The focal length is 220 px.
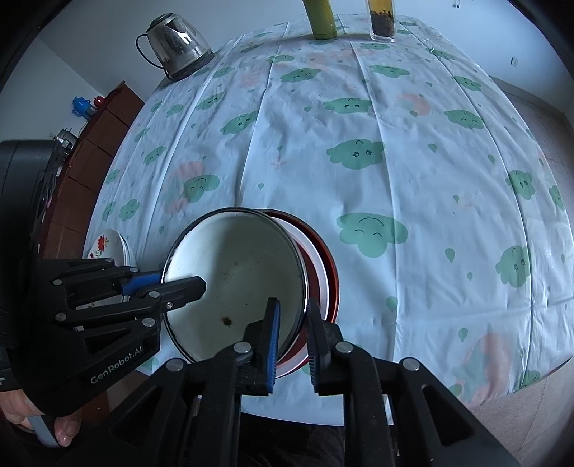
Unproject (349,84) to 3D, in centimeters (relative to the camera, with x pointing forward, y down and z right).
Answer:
(26.3, -25.0, 9.3)

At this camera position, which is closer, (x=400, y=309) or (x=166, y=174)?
(x=400, y=309)

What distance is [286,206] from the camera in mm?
229

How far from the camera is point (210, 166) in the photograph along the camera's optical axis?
0.283m

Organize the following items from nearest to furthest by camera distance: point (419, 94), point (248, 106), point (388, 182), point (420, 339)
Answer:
point (420, 339), point (388, 182), point (419, 94), point (248, 106)

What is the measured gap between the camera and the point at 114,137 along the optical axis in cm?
144.6

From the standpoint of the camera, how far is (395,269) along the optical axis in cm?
18.2

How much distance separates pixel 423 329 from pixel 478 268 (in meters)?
0.084

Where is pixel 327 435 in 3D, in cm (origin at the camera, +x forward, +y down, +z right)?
(15.9, 18.9, 3.9)

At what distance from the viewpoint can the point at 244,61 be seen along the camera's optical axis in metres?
0.381

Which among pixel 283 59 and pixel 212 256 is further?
pixel 283 59

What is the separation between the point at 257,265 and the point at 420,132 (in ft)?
0.804

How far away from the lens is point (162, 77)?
144.0 cm

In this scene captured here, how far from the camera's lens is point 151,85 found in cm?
150.1

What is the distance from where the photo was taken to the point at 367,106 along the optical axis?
241 mm

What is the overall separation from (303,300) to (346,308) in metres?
0.090

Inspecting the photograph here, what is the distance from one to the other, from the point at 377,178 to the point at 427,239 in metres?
0.080

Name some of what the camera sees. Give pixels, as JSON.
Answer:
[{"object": "steel kettle", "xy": [176, 43]}, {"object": "wooden cabinet", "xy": [93, 143]}, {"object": "glass jar", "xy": [382, 18]}, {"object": "green bottle", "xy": [320, 18]}, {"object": "red-rimmed plate", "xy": [323, 266]}]
